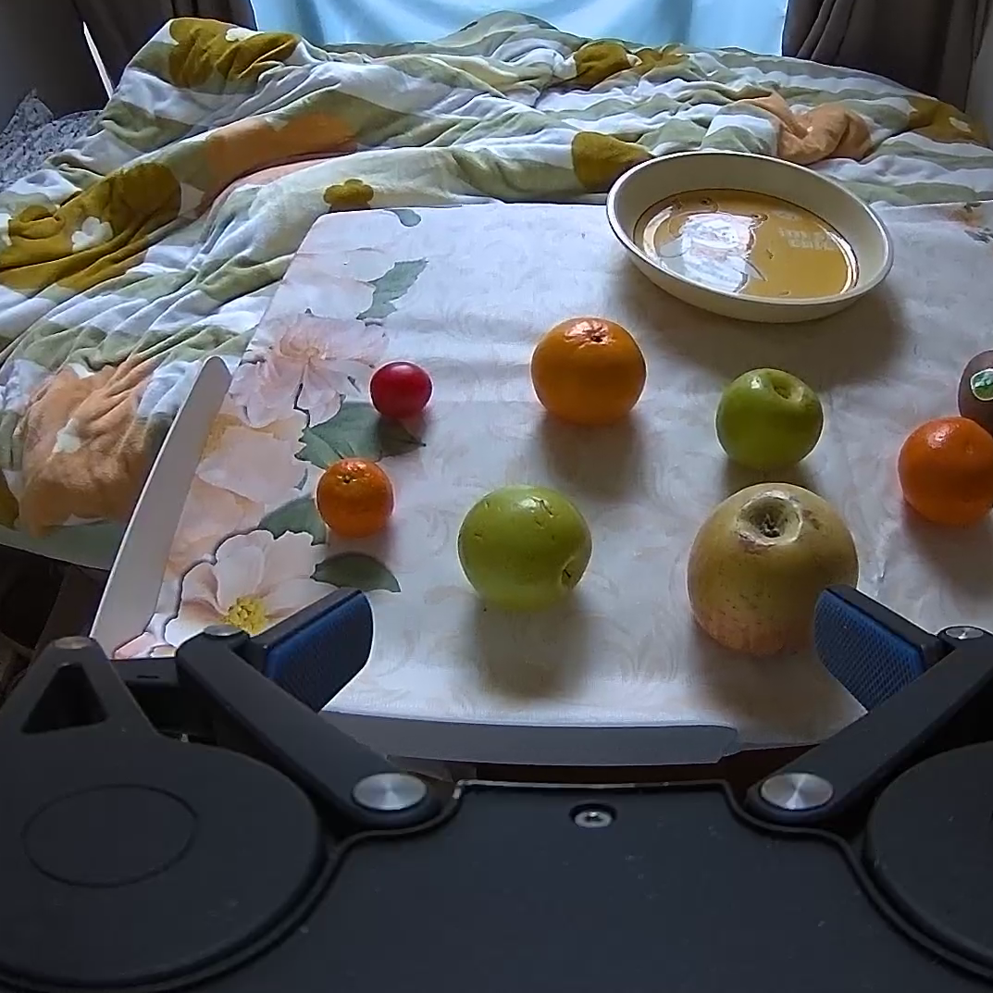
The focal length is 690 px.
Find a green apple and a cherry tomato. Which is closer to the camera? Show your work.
Green apple: at (523, 543), depth ≈ 25.4 cm
Cherry tomato: at (399, 385), depth ≈ 33.8 cm
Depths: 25.4 < 33.8
Closer: green apple
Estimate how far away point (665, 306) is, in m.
0.412
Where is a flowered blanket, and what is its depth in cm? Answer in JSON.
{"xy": [24, 368], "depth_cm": 61.6}
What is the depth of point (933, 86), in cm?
130.5
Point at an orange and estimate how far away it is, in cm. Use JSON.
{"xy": [949, 464], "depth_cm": 28.9}
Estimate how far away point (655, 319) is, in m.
0.404
